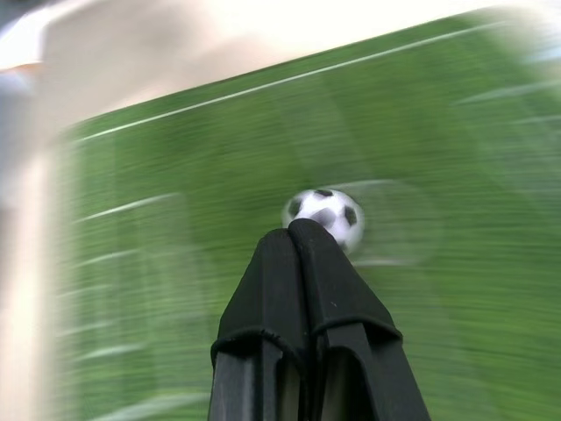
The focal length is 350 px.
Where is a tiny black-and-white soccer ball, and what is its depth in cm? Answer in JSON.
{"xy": [330, 208], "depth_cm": 12.3}
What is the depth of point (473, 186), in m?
0.134
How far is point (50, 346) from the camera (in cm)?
12.9
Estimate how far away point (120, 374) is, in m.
0.120
